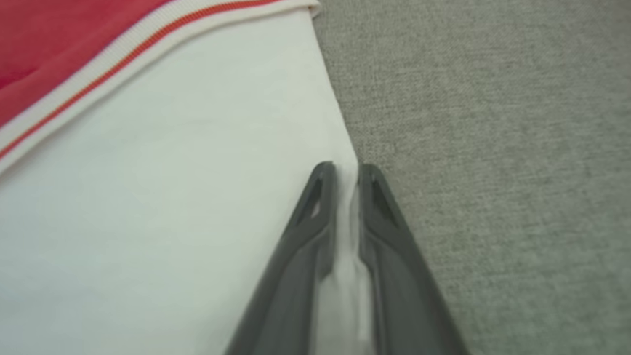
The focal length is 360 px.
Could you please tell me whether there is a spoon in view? No, there isn't.
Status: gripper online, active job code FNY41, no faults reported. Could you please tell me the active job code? The active job code is FNY41.
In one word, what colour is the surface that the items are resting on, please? Grey
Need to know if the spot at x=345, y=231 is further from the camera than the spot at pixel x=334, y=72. no
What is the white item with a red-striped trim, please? A piece of fabric, perhaps clothing.
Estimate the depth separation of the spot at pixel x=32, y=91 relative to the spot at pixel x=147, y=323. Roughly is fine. approximately 1 inch
